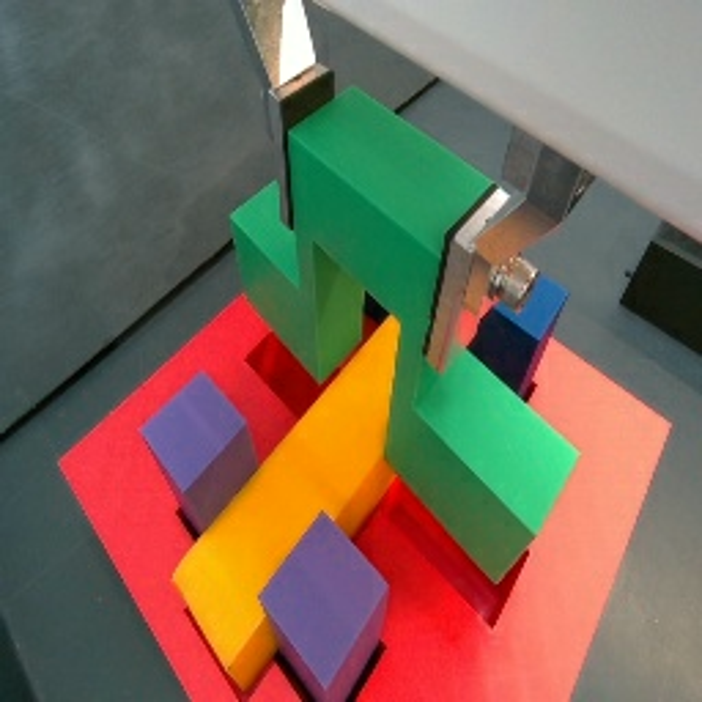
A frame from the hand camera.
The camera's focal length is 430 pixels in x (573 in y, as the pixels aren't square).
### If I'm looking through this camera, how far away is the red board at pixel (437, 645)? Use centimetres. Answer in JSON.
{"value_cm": 17.8}

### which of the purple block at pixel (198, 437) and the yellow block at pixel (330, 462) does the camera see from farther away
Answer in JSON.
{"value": "yellow block"}

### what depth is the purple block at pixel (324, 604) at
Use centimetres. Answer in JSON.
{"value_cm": 13.4}

